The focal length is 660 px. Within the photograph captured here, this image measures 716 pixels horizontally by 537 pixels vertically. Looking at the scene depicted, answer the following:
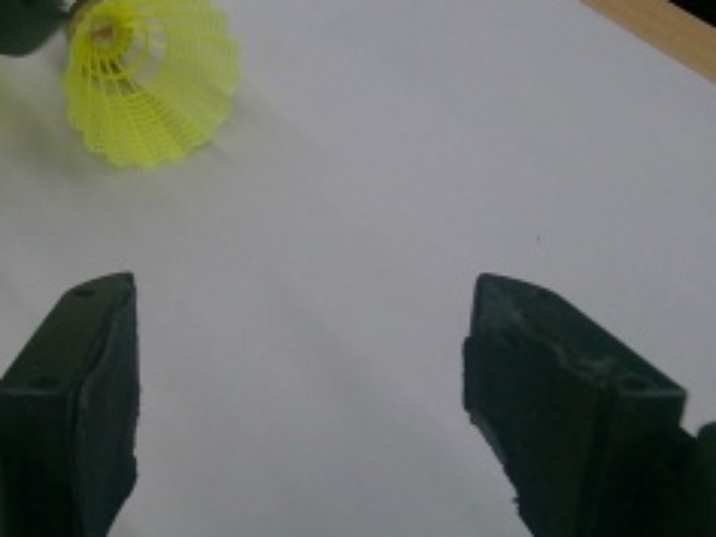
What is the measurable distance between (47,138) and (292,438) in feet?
0.470

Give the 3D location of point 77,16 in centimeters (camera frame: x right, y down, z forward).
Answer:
(-10.2, -9.2, 22.8)

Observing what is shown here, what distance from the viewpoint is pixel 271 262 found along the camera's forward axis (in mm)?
224

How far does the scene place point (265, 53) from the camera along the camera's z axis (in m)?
0.291

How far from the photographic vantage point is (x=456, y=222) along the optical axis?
25.9 cm

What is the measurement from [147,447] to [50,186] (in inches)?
4.02

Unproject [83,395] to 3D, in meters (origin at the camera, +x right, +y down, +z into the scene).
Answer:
(-0.029, 0.014, 0.067)

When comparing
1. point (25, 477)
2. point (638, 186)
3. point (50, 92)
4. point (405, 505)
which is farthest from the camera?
point (638, 186)

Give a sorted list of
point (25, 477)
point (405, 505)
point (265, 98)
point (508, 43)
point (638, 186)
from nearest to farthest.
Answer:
point (25, 477) → point (405, 505) → point (265, 98) → point (638, 186) → point (508, 43)

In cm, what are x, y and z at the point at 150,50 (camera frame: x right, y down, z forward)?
(-7.2, -7.6, 22.0)

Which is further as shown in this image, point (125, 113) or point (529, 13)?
point (529, 13)

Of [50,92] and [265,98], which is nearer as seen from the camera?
[50,92]

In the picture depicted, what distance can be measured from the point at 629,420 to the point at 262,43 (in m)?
0.259

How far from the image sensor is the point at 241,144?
254mm

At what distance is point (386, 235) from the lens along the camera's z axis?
0.805 ft

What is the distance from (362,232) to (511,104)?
4.44 inches

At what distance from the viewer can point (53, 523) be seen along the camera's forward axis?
6.6 cm

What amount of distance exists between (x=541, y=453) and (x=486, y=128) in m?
0.231

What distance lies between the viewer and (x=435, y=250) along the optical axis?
0.813 feet

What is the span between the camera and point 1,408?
0.207 feet

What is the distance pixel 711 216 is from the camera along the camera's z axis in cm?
30.0

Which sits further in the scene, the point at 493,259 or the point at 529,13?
the point at 529,13

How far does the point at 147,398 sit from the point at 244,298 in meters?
0.047
